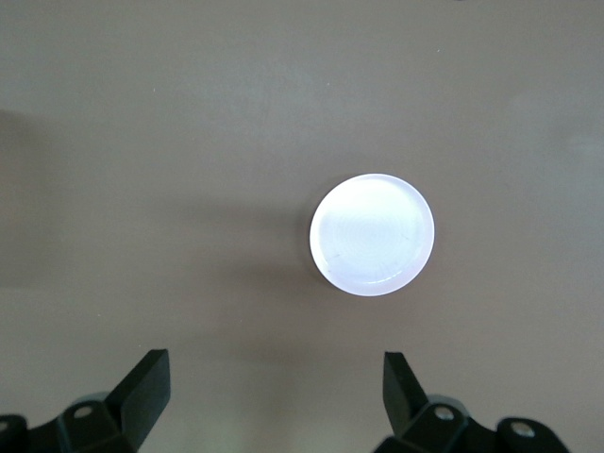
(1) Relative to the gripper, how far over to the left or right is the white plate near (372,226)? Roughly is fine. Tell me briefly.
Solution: About 5 inches to the right.
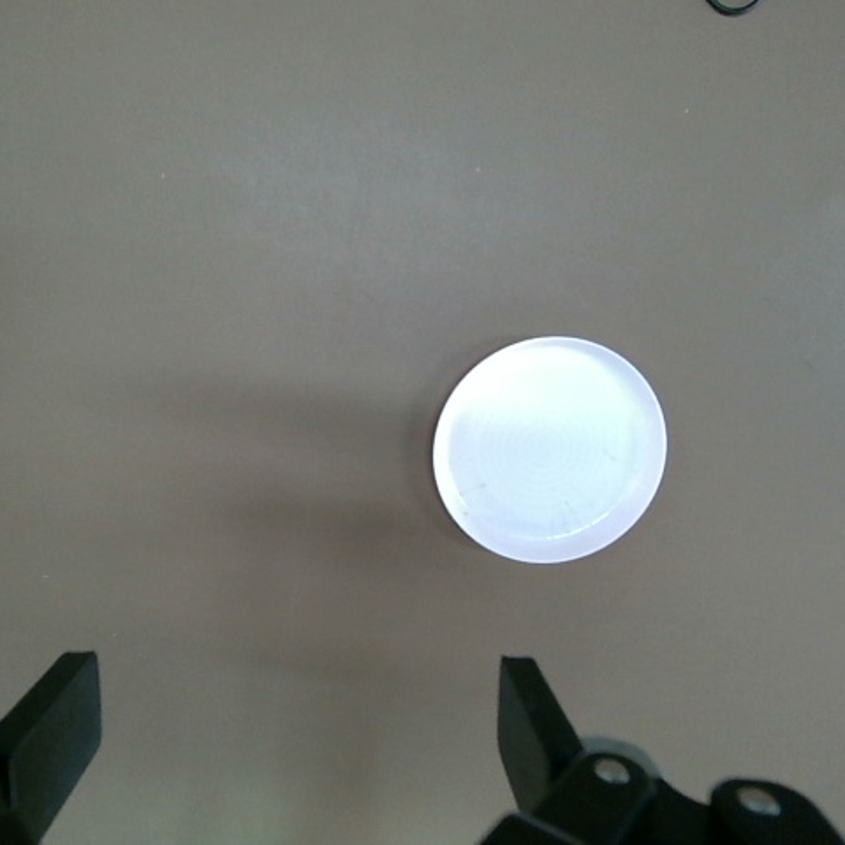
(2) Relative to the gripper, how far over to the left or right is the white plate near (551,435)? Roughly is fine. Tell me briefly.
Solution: About 7 inches to the right.
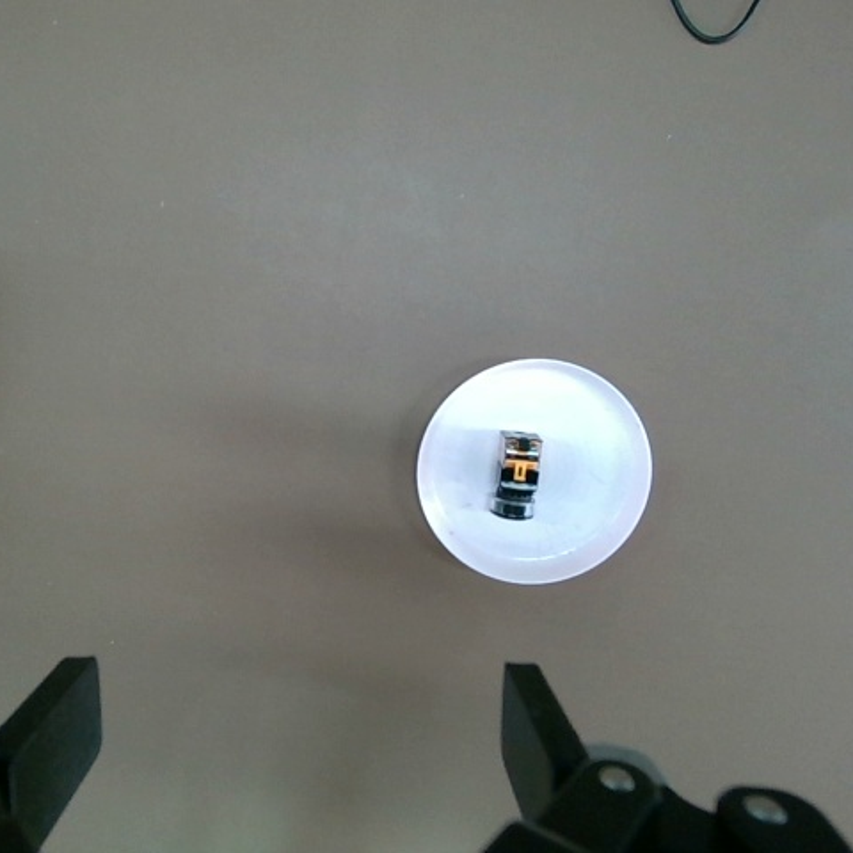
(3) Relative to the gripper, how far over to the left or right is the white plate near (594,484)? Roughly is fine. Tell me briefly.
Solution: About 8 inches to the right.
